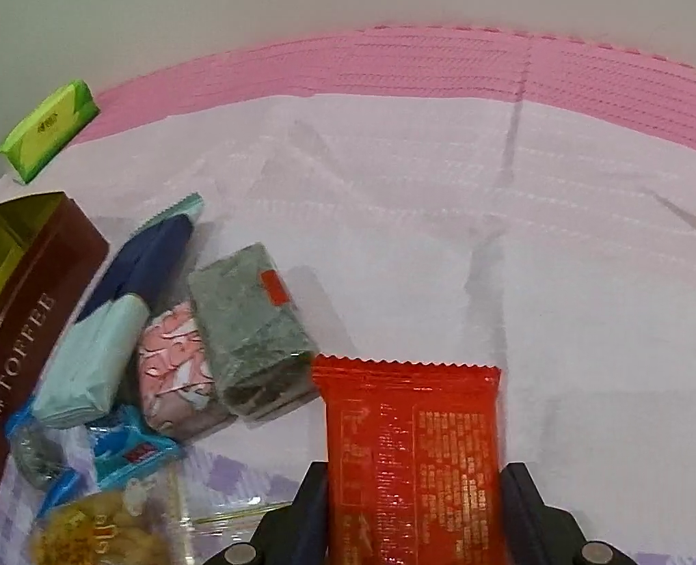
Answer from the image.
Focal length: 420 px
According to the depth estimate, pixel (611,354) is 13.0 cm from the camera.
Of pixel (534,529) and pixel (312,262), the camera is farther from pixel (312,262).
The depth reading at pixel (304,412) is 14.6 cm.
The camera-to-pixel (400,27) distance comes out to 35.3 cm.
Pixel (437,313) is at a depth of 15.8 cm.
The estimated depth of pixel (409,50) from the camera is 31.8 cm.
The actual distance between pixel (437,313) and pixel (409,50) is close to 26.4 cm.
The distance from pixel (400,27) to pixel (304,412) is 36.5 cm.
